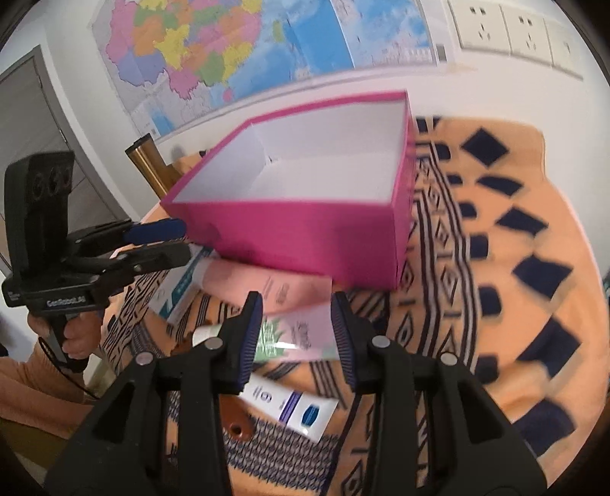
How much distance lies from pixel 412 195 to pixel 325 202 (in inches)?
6.18

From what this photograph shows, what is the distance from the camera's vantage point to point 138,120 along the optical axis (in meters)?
0.60

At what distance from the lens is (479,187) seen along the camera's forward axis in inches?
9.34

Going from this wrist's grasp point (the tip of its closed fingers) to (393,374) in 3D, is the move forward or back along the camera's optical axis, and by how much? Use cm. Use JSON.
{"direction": "back", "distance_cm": 6.9}

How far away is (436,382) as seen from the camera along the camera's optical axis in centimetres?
5.7

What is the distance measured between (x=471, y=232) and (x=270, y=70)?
408 millimetres

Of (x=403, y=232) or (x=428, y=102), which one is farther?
(x=428, y=102)

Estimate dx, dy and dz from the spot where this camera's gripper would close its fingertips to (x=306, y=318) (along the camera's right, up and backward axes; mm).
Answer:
(8, -27, -55)

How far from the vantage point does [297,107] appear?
0.34m

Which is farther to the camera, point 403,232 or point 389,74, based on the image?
point 389,74

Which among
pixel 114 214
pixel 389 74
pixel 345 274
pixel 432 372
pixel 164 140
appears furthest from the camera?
pixel 114 214

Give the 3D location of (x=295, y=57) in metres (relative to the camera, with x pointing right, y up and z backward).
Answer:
(0.000, 0.309, -0.312)

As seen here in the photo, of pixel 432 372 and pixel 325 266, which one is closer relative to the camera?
pixel 432 372

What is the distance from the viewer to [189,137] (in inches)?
22.54

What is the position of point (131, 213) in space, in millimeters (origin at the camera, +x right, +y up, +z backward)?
(-1094, 176, -1288)

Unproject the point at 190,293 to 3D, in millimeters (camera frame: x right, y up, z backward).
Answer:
(-133, -68, -272)

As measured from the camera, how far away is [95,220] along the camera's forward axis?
107.5cm

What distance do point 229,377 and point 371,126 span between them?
0.36 m

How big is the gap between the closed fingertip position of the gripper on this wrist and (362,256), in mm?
72

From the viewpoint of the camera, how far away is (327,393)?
15.4 centimetres

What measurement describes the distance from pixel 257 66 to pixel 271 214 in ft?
1.15

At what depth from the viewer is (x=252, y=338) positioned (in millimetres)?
90

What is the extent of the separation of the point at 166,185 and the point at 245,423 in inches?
23.17

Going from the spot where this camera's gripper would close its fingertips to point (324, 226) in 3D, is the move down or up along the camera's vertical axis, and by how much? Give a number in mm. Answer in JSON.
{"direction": "up", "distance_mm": 46}

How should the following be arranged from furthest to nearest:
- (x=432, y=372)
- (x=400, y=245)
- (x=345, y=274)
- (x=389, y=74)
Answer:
1. (x=389, y=74)
2. (x=345, y=274)
3. (x=400, y=245)
4. (x=432, y=372)

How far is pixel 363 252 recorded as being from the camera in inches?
6.69

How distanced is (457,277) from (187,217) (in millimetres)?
296
